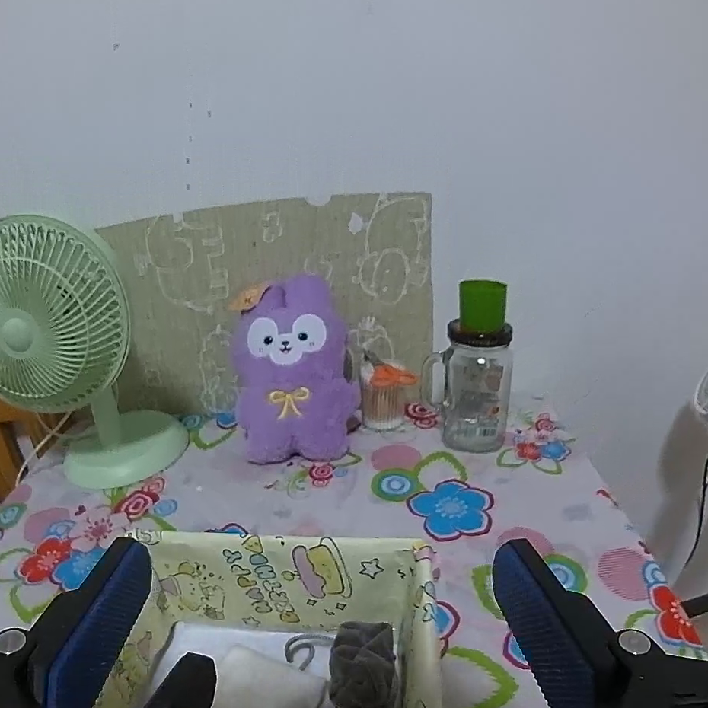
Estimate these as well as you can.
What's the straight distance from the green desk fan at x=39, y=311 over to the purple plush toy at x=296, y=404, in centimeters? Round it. roughly 28 cm
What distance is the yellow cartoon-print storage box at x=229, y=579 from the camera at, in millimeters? roughly 284 mm
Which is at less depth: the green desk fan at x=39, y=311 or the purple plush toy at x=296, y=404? the green desk fan
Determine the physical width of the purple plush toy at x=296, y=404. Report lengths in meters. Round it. roughly 0.12 m
